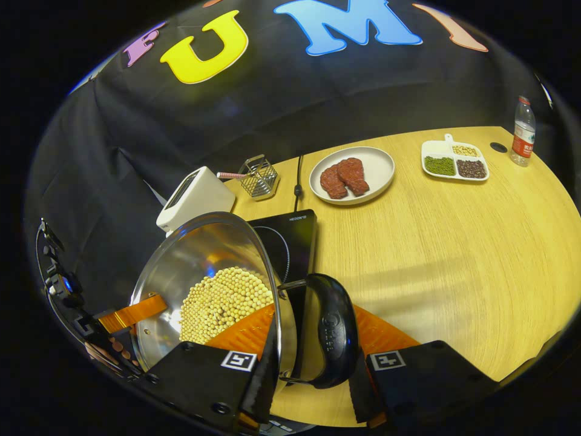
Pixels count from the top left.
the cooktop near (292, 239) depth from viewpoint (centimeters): 32.5
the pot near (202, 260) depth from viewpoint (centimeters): 24.6
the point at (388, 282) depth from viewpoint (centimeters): 25.4
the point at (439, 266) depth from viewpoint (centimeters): 22.4
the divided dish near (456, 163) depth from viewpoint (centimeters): 30.4
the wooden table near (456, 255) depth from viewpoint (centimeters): 21.7
